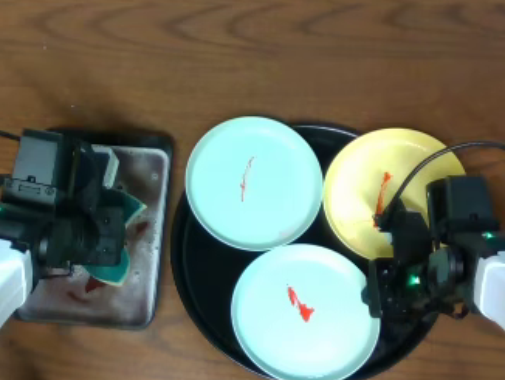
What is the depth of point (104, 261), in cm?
75.1
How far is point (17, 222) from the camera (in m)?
0.587
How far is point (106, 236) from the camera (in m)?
0.750
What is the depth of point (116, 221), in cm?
74.5
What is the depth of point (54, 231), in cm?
60.8
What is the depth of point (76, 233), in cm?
70.3
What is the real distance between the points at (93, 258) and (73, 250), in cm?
4.8
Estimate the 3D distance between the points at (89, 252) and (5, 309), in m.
0.196
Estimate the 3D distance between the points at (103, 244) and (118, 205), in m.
0.044
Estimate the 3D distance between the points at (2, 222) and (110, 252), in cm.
18.1
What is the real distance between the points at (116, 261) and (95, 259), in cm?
2.6
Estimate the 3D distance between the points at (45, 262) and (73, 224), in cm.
10.7
